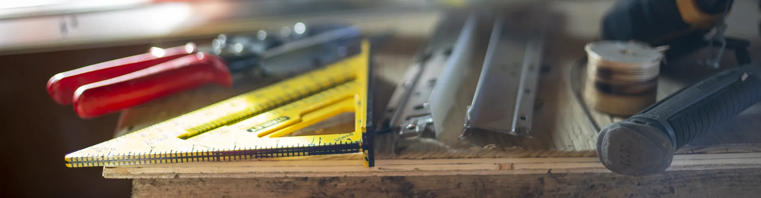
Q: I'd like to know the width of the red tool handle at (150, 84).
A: 22 mm.
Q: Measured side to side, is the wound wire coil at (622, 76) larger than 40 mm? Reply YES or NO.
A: YES.
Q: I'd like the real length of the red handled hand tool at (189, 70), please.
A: 232 mm.
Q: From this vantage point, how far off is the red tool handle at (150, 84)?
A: 452 mm.
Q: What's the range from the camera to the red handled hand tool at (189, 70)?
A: 474 mm.
